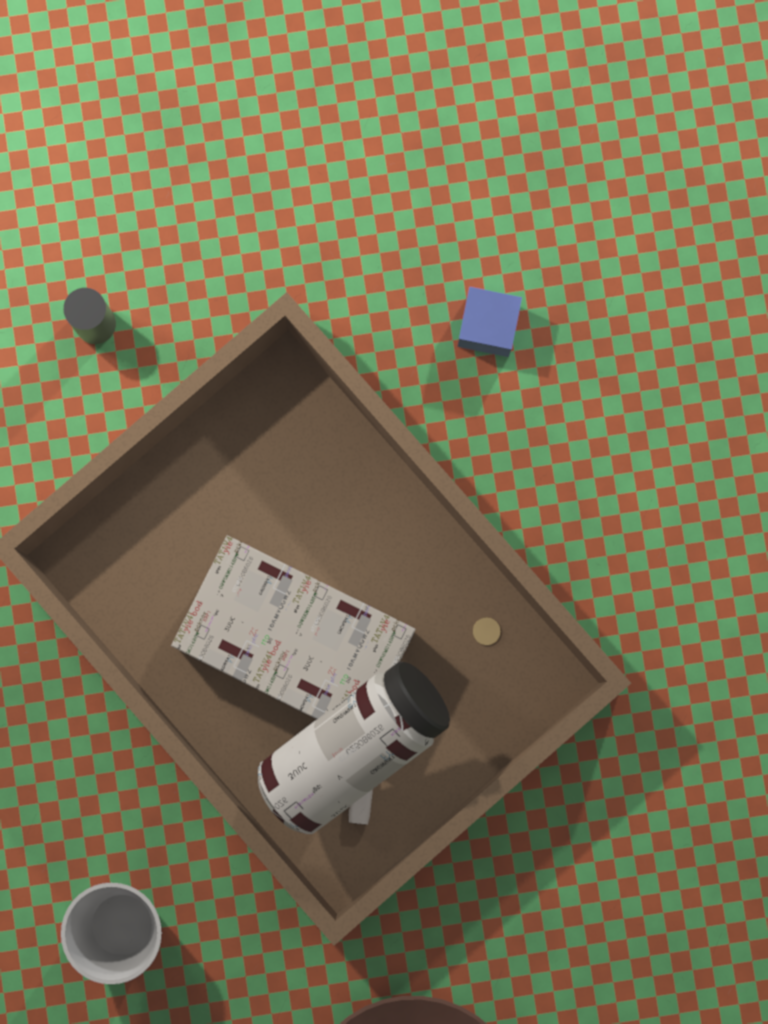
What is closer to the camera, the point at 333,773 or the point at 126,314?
the point at 333,773

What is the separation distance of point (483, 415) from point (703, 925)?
43.8 centimetres

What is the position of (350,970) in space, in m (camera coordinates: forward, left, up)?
(1.933, 0.026, -0.359)

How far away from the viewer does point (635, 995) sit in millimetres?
1932

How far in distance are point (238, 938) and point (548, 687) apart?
0.313 metres

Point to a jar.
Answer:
[352, 748]

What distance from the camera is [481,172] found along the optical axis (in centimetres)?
198.9

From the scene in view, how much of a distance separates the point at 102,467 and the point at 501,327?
33.0cm

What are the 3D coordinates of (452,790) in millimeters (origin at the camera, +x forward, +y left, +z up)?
(1943, -54, -219)

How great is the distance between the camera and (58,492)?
1.890m

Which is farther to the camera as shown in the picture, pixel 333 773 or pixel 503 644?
pixel 503 644

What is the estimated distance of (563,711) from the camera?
194.8 centimetres

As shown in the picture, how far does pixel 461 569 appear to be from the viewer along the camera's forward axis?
1.958 metres

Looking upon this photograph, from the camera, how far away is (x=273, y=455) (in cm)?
196.5

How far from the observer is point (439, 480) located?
189.2cm

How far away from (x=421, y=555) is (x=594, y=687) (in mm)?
172

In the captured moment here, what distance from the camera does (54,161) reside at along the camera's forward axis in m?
1.989

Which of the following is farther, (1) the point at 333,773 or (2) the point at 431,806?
(2) the point at 431,806

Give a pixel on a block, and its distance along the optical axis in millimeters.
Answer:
(489, 322), 1936 millimeters
